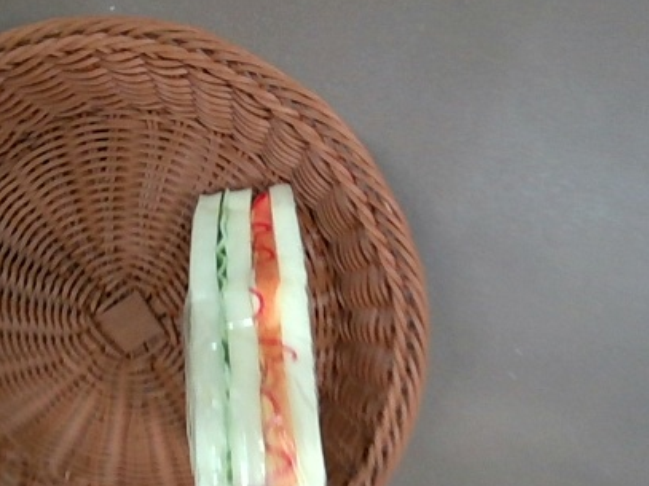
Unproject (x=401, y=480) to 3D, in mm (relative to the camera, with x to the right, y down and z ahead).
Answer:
(43, 135, 348)

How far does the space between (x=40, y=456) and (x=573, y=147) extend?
0.324 m

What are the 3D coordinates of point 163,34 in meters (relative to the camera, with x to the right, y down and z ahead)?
(-0.070, -0.090, 0.266)

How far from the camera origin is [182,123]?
0.982ft

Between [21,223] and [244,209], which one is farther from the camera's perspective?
[21,223]

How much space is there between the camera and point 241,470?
0.224m

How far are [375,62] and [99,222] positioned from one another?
16.1 centimetres

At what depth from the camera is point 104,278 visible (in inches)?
12.36

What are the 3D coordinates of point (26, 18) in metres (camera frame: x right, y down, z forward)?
(-0.152, -0.115, 0.308)

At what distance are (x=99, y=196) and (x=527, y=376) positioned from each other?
9.68 inches

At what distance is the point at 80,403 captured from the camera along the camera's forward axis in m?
0.320

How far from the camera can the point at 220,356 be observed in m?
0.236

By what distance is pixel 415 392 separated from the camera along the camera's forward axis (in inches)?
11.37

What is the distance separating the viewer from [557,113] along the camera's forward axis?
12.69 inches

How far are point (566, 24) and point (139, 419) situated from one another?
29.6 centimetres

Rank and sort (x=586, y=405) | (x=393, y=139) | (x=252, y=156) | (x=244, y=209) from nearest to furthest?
(x=244, y=209) < (x=252, y=156) < (x=393, y=139) < (x=586, y=405)

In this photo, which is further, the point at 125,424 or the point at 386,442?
the point at 125,424

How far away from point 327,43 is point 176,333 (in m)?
0.167

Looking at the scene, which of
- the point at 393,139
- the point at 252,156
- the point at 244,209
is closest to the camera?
the point at 244,209

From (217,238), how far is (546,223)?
0.569 ft

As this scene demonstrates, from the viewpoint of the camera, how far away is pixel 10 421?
0.318 meters

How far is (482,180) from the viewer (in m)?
0.326

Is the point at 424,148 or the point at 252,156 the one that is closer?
the point at 252,156
